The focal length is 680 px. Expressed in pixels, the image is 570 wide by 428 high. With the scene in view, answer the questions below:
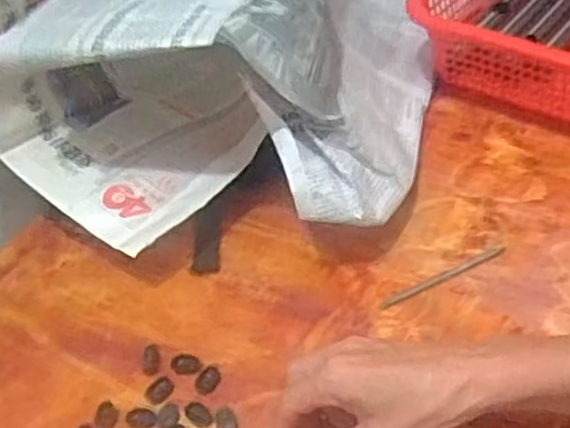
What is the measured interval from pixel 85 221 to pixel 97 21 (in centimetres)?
15.7

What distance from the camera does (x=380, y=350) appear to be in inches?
16.41

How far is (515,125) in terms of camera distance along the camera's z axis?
64.8 cm

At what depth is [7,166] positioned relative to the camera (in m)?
0.60

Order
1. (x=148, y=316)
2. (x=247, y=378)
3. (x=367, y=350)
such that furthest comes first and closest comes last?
1. (x=148, y=316)
2. (x=247, y=378)
3. (x=367, y=350)

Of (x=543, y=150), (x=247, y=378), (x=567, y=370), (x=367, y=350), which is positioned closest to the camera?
(x=567, y=370)

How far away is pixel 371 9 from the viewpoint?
72.8cm

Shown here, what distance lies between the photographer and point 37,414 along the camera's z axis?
1.684 feet

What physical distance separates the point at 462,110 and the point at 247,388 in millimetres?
352

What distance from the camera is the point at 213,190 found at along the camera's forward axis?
0.59 metres

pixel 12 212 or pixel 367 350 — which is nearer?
pixel 367 350

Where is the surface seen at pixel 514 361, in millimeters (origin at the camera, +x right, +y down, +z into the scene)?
(135, 87, 387)

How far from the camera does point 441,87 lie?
68.5 cm

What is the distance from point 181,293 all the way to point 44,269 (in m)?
0.13

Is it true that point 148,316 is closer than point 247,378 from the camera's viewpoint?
No

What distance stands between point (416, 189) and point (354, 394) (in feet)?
0.85

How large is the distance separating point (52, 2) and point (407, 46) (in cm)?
34.1

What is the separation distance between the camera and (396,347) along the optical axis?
1.365 ft

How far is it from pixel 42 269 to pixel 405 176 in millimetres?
324

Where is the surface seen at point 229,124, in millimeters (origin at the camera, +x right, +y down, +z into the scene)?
(-49, -81, 644)

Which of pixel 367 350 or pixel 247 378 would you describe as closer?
pixel 367 350

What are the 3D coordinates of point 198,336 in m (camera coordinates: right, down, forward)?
(-0.068, 0.097, 0.542)

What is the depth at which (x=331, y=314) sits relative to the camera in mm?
536
